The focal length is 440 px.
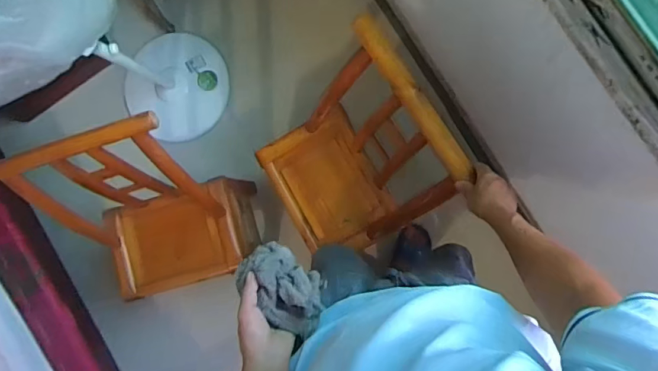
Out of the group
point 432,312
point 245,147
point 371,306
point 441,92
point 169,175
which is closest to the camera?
point 432,312

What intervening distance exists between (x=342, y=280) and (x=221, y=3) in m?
1.165

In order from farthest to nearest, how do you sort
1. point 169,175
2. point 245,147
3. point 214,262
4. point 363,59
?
point 245,147 > point 214,262 > point 169,175 > point 363,59

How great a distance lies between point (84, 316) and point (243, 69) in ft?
3.037

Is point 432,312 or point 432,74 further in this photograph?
point 432,74

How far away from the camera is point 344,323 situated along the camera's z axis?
1.843ft

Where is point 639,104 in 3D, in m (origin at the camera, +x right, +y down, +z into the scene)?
(0.391, -0.102, 0.557)

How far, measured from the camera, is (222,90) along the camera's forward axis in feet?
4.994

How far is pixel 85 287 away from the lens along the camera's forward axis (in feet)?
4.370

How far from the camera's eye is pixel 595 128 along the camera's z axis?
104.1 cm

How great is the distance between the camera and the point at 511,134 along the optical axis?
1172 millimetres

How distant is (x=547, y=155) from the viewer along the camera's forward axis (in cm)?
113.1

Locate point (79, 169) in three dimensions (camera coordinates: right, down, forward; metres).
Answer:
(-0.533, -0.035, 0.946)

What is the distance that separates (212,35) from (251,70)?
0.186 meters

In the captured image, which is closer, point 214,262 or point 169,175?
point 169,175

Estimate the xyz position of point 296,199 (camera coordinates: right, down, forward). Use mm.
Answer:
(-85, 37, 1168)

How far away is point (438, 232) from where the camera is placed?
4.393ft

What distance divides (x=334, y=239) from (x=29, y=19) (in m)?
0.783

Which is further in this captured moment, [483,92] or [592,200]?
[483,92]

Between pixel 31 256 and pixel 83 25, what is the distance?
2.581 ft

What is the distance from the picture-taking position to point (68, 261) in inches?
51.50

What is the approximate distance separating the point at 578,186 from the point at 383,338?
861 mm

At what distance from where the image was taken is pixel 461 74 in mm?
1210
